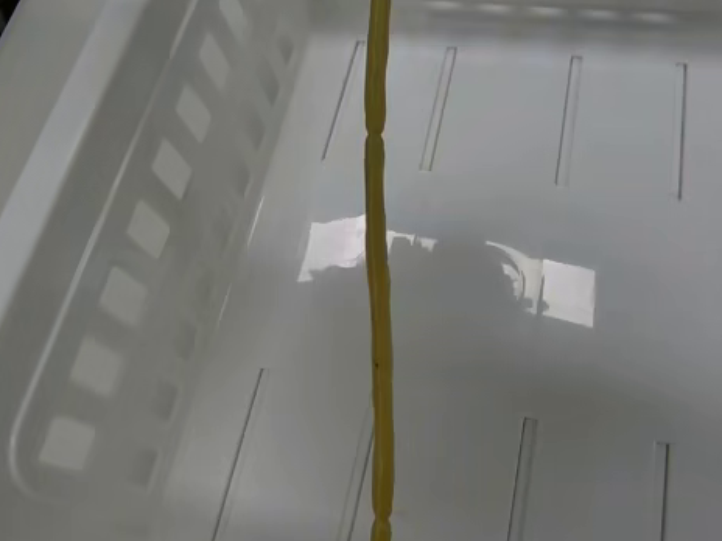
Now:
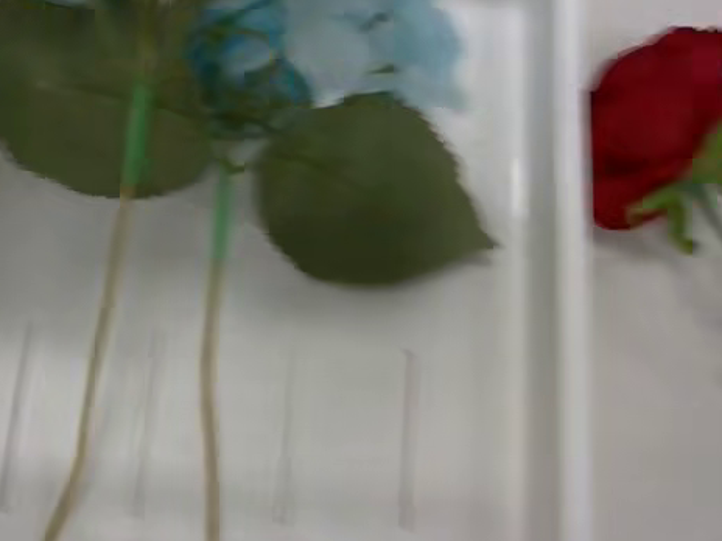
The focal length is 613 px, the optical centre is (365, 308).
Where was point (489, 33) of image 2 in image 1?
out of view
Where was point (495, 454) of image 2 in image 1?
out of view
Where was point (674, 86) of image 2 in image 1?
out of view
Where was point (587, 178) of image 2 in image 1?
out of view
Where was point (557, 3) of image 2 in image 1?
out of view
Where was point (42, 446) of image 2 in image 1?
[254, 485]
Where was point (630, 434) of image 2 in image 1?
out of view
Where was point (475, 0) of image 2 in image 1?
out of view
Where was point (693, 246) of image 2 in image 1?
out of view
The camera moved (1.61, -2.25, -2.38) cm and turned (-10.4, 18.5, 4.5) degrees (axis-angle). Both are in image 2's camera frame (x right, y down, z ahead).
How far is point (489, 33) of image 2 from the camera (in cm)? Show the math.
Same point in image 1: out of view, so can't triangulate
Depth ≈ 31.6 cm
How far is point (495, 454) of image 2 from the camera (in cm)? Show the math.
Same point in image 1: out of view, so can't triangulate
Depth ≈ 27.4 cm
